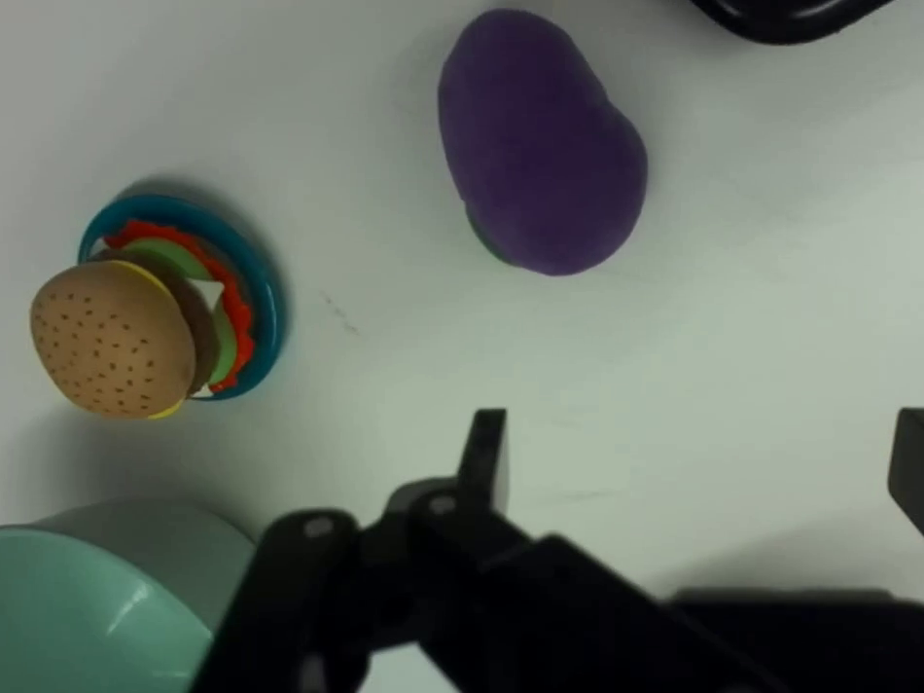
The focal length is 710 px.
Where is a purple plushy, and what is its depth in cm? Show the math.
Position in the image: (546, 154)
Edges: (457, 42), (609, 255)
Apparent size = sqrt((609 - 457)^2 + (255 - 42)^2) = 262 px
Physical size: about 8.5 cm
Depth = focal length * physical size / apparent size = 710 * 8.5 / 262 = 23.0 cm
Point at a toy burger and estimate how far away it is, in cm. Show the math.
Position in the image: (157, 319)
Edges: (91, 411), (233, 230)
Apparent size = sqrt((233 - 91)^2 + (411 - 230)^2) = 230 px
Physical size: about 9.1 cm
Depth = focal length * physical size / apparent size = 710 * 9.1 / 230 = 28.1 cm
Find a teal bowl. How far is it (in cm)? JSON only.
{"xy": [79, 599], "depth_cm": 37.8}
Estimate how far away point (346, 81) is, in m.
0.29
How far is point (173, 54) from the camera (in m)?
0.30
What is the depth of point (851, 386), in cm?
28.9
